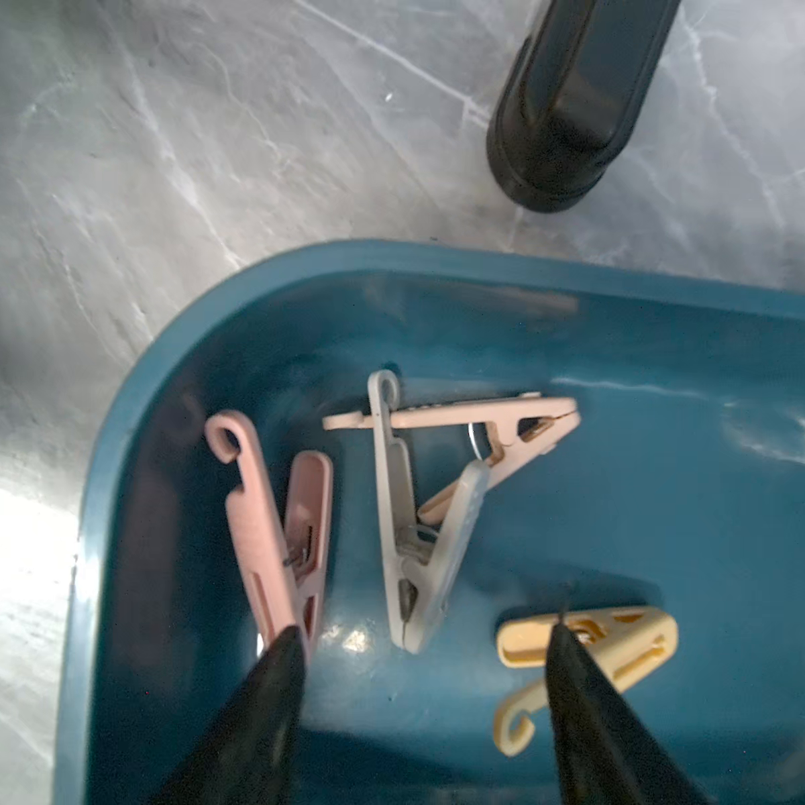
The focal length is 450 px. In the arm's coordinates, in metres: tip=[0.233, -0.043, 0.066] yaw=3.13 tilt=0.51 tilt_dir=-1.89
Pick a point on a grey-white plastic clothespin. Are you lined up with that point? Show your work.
Grey-white plastic clothespin: pixel (450, 548)
Spot straight below the gripper: (408, 583)
Error right in the picture ~ 0.011 m
Error up in the picture ~ 0.011 m
Picture right, in the arm's axes = (cos(yaw), sin(yaw)) = (cos(3.13), sin(3.13)) = (-1.000, 0.012)
Picture up, in the arm's axes = (-sin(yaw), cos(yaw)) = (-0.012, -1.000)
Move = error right * picture right + error up * picture up = 0.011 * (-1.000, 0.012) + 0.011 * (-0.012, -1.000) = (-0.011, -0.011) m
Goal = tip + move = (0.233, -0.043) + (-0.011, -0.011) = (0.222, -0.054) m
Distance to move = sqrt((-0.011)**2 + (-0.011)**2) = 0.016 m
Lined up (within 0.02 m)? 0.016 < 0.02, so yes
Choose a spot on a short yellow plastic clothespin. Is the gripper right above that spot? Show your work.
Short yellow plastic clothespin: pixel (618, 649)
Spot straight below the gripper: (408, 583)
Error right in the picture ~ 0.064 m
Error up in the picture ~ -0.020 m
Picture right, in the arm's axes = (cos(yaw), sin(yaw)) = (cos(3.13), sin(3.13)) = (-1.000, 0.012)
Picture up, in the arm's axes = (-sin(yaw), cos(yaw)) = (-0.012, -1.000)
Move = error right * picture right + error up * picture up = 0.064 * (-1.000, 0.012) + (-0.020) * (-0.012, -1.000) = (-0.064, 0.021) m
Goal = tip + move = (0.233, -0.043) + (-0.064, 0.021) = (0.169, -0.022) m
Distance to move = sqrt((-0.064)**2 + 0.021**2) = 0.067 m
Lined up (within 0.02 m)? 0.067 >= 0.02, so no
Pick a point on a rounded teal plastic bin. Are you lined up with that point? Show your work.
Rounded teal plastic bin: pixel (493, 267)
Spot straight below the gripper: (408, 583)
Error right in the picture ~ 0.010 m
Error up in the picture ~ 0.073 m
Picture right, in the arm's axes = (cos(yaw), sin(yaw)) = (cos(3.13), sin(3.13)) = (-1.000, 0.012)
Picture up, in the arm's axes = (-sin(yaw), cos(yaw)) = (-0.012, -1.000)
Move = error right * picture right + error up * picture up = 0.010 * (-1.000, 0.012) + 0.073 * (-0.012, -1.000) = (-0.011, -0.073) m
Goal = tip + move = (0.233, -0.043) + (-0.011, -0.073) = (0.222, -0.116) m
Distance to move = sqrt((-0.011)**2 + (-0.073)**2) = 0.074 m
Lined up (within 0.02 m)? 0.074 >= 0.02, so no
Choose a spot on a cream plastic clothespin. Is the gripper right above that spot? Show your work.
Cream plastic clothespin: pixel (493, 424)
Spot straight below the gripper: (408, 583)
Error right in the picture ~ 0.027 m
Error up in the picture ~ 0.043 m
Picture right, in the arm's axes = (cos(yaw), sin(yaw)) = (cos(3.13), sin(3.13)) = (-1.000, 0.012)
Picture up, in the arm's axes = (-sin(yaw), cos(yaw)) = (-0.012, -1.000)
Move = error right * picture right + error up * picture up = 0.027 * (-1.000, 0.012) + 0.043 * (-0.012, -1.000) = (-0.028, -0.043) m
Goal = tip + move = (0.233, -0.043) + (-0.028, -0.043) = (0.205, -0.086) m
Distance to move = sqrt((-0.028)**2 + (-0.043)**2) = 0.051 m
Lined up (within 0.02 m)? 0.051 >= 0.02, so no
